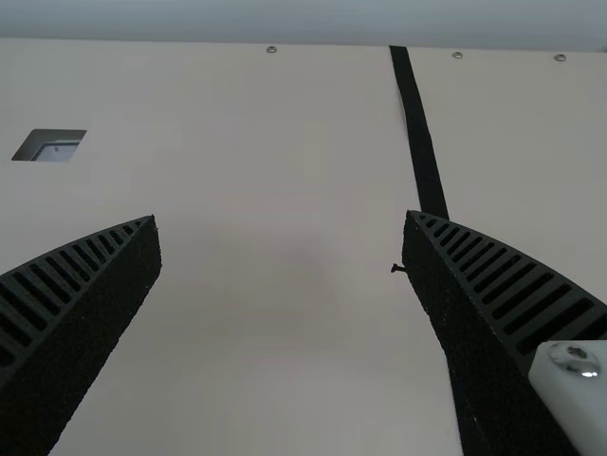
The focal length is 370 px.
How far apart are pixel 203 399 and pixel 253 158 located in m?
0.231

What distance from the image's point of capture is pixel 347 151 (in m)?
0.390

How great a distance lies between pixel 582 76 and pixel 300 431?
1.789ft

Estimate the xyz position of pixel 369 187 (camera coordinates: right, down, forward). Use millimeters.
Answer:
(63, -39, 360)

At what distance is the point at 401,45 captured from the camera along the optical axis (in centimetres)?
55.4

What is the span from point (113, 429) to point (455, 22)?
616 mm

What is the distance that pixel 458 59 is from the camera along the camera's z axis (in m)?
0.498

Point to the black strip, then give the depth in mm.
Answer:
(419, 142), 398 mm

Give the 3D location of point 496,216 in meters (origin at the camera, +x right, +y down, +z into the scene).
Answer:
(0.176, -0.011, 0.340)

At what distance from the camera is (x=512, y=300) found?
7.7 centimetres

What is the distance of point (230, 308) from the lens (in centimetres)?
28.6

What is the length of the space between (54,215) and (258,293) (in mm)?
207

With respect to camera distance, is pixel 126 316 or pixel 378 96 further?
pixel 378 96

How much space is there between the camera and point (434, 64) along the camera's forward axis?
48.9cm

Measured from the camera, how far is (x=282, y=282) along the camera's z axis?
0.299 meters

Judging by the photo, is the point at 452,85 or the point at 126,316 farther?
the point at 452,85

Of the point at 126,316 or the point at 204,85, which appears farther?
the point at 204,85

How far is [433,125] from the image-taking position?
1.360 feet
